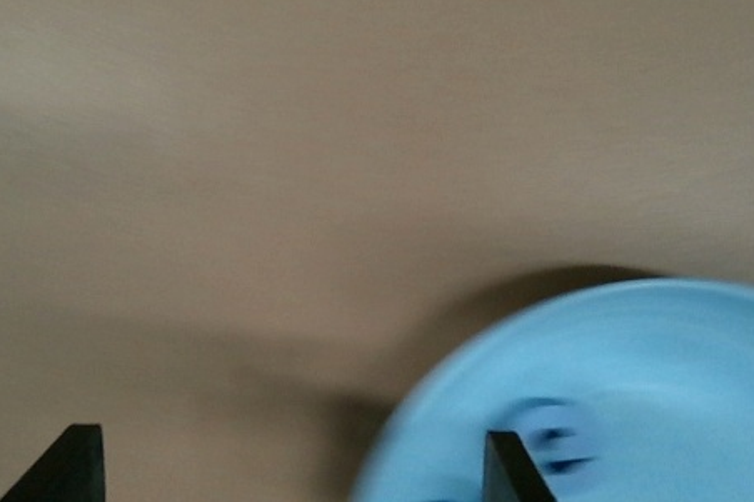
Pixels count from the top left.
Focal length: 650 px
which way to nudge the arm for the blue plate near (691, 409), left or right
right
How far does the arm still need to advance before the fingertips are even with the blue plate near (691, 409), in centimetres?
5.4
